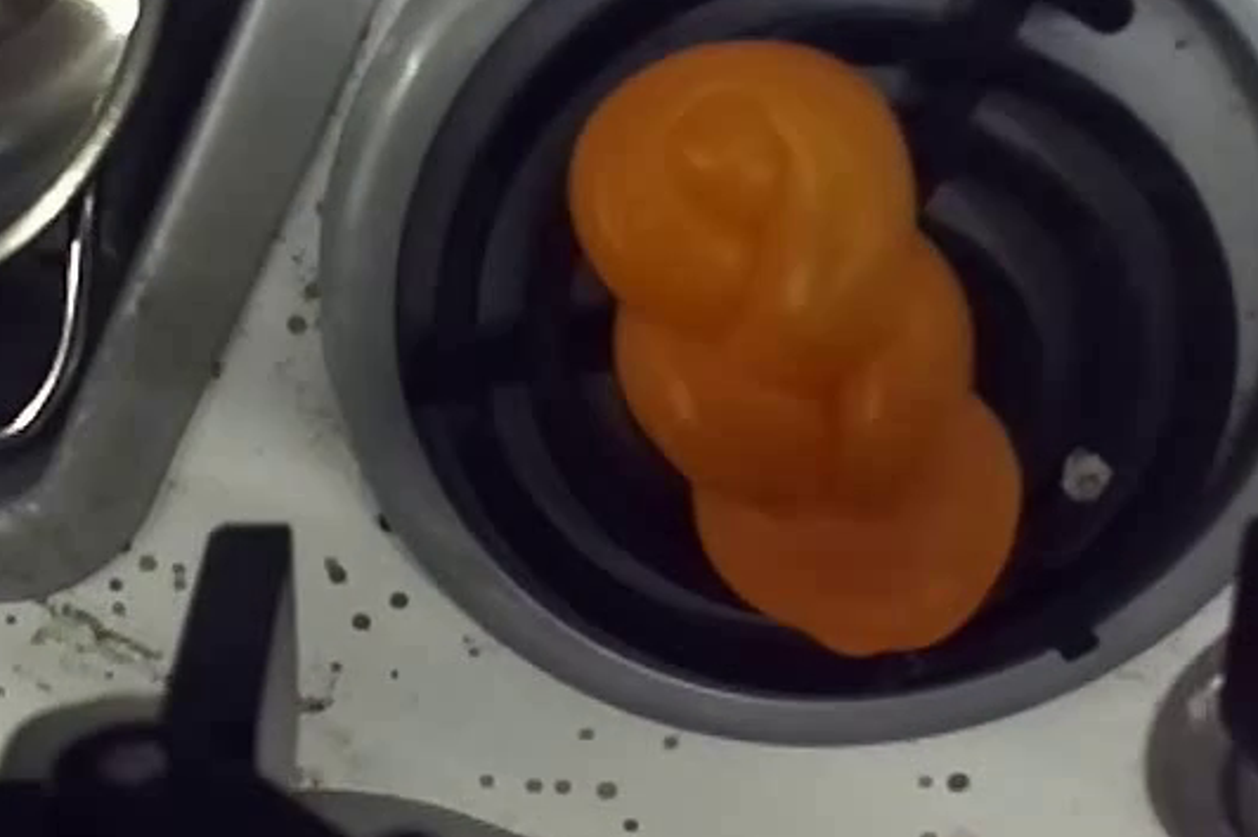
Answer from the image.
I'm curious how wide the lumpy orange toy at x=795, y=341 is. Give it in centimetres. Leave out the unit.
4.0

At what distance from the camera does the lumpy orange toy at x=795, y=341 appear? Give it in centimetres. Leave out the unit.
19.4

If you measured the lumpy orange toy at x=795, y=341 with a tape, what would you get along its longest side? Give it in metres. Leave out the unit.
0.077

